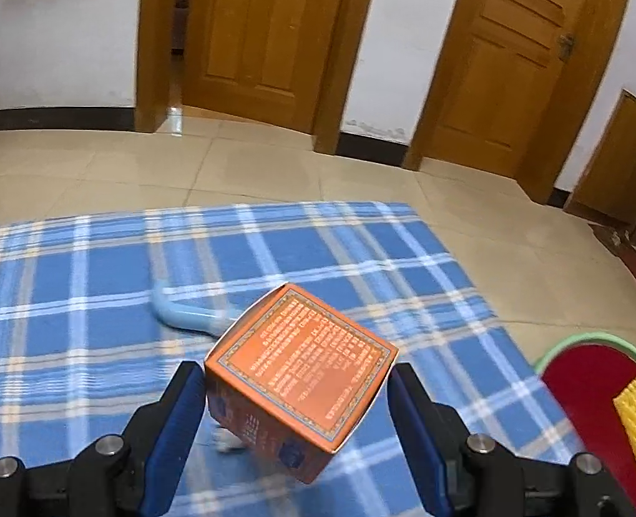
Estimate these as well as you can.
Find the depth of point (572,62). Estimated at 1.63 m.
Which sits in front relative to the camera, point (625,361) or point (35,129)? The nearer one is point (625,361).
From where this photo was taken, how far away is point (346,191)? I'd say 1.59 m.
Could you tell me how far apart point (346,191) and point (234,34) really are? That's roughly 1.04 m.
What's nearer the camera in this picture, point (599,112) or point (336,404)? Pretty sure it's point (336,404).
